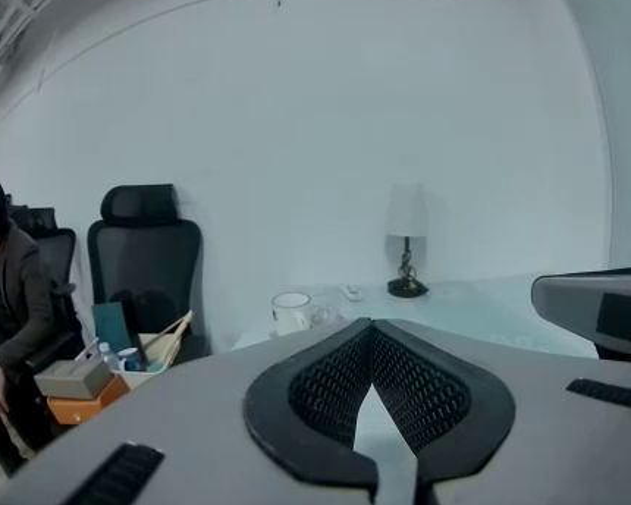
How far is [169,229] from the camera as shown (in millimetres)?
851

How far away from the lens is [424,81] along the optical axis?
2.096 ft

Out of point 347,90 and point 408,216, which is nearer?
point 408,216

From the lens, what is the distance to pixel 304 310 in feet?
1.474

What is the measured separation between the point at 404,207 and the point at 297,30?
882 mm

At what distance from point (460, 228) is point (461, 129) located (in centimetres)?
40.2

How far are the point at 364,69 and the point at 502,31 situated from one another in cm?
78.9

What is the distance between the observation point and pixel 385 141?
28.29 inches

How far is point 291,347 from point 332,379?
0.020 meters

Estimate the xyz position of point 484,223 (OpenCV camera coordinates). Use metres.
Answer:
(0.669, -0.095, 0.716)

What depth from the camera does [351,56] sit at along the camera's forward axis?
666mm

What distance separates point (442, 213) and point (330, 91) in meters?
0.644

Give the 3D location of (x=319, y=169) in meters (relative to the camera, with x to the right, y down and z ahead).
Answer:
(0.006, -0.300, 0.777)

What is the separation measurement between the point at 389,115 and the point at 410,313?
2.299 feet

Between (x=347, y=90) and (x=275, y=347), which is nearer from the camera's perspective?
(x=275, y=347)

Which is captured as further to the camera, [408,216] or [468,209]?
[468,209]

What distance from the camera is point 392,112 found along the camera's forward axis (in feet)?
2.264

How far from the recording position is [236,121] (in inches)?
31.03

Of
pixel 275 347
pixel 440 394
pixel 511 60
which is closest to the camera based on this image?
pixel 440 394

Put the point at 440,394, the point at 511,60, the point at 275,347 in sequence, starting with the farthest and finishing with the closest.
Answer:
1. the point at 511,60
2. the point at 275,347
3. the point at 440,394

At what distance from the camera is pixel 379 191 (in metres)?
0.759

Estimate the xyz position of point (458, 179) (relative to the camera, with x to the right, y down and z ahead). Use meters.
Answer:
(0.543, -0.270, 0.701)

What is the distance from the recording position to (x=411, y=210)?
24.92 inches
